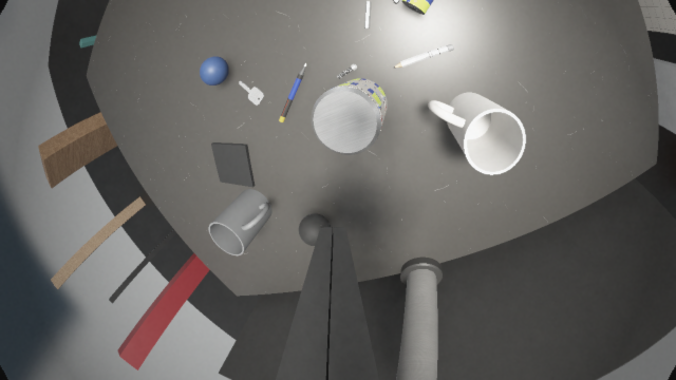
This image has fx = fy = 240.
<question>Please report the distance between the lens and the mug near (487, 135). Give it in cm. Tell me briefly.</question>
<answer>27.9cm from the camera.</answer>
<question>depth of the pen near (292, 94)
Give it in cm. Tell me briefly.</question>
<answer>33.1cm or so.</answer>
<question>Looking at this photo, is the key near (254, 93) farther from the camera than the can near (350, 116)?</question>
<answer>Yep.</answer>
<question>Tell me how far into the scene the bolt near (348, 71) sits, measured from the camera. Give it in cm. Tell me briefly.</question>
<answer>About 29.6cm from the camera.</answer>
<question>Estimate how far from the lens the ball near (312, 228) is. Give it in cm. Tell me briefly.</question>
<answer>It's about 40.2cm away.</answer>
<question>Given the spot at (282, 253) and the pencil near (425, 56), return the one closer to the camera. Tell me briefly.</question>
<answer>The pencil near (425, 56) is closer.</answer>
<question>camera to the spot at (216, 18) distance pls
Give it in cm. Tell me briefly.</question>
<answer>It's about 29.1cm away.</answer>
